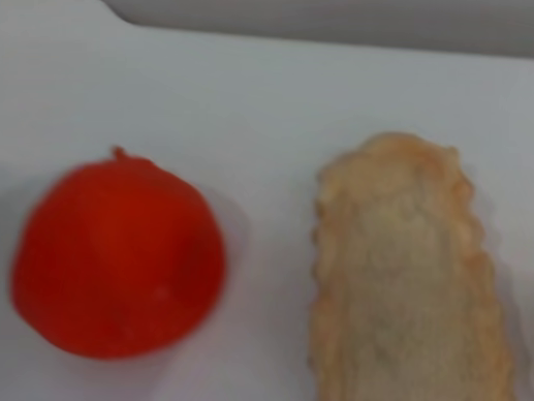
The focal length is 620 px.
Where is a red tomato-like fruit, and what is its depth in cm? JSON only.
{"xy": [118, 274], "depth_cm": 24.6}
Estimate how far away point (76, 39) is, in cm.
40.5
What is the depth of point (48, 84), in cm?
38.5
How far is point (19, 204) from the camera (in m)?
0.332
